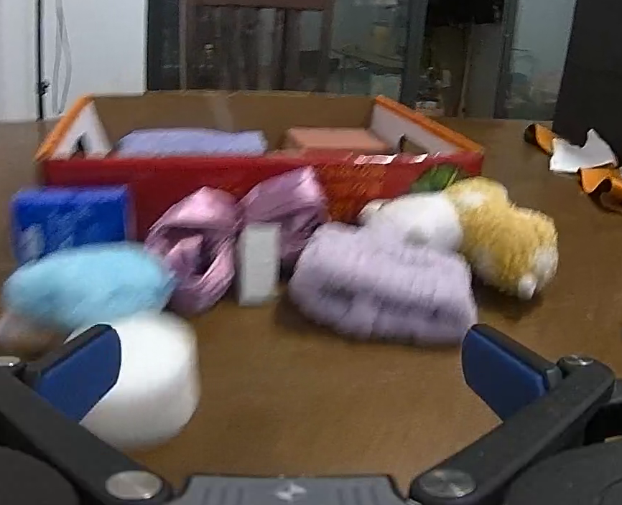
Estimate the distance between the camera and the spot at pixel (605, 128). Report lengths in inches. A rough figure will do. Just the number.

26

Give the pixel coordinates of a light-blue plush.

(82, 282)

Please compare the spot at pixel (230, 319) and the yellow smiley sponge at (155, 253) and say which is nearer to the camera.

Not in the image

